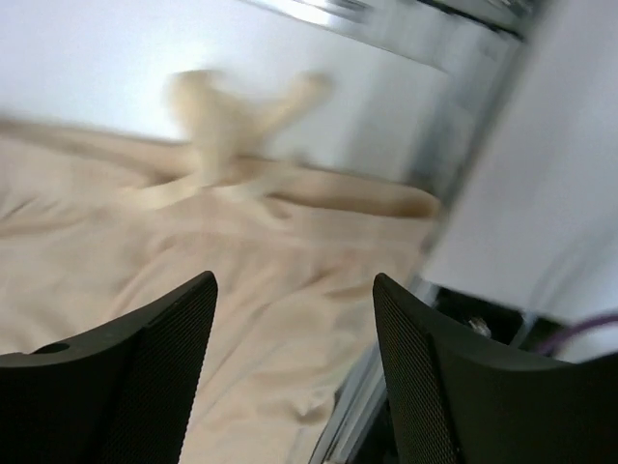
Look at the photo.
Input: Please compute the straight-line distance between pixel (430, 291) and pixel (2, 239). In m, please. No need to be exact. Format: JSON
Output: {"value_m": 0.30}
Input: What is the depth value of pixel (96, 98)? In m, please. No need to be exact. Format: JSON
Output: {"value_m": 0.22}
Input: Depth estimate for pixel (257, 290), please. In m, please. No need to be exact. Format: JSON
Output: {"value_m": 0.27}
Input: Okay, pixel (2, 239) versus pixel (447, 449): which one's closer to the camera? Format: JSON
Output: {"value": "pixel (447, 449)"}
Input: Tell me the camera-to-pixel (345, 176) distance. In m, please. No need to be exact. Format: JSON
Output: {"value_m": 0.24}
